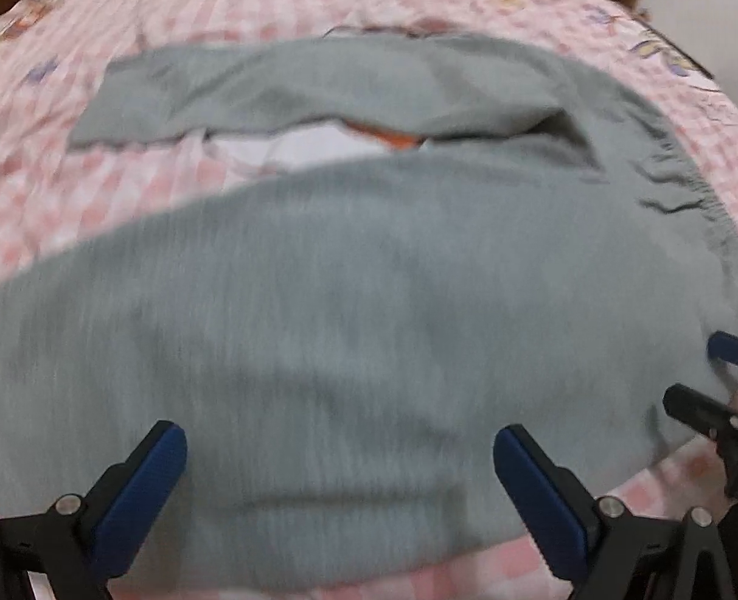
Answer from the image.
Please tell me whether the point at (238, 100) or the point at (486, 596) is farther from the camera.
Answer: the point at (238, 100)
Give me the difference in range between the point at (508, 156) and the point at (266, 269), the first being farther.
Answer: 53mm
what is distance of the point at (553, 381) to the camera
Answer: 146mm
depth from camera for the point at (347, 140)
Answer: 201mm
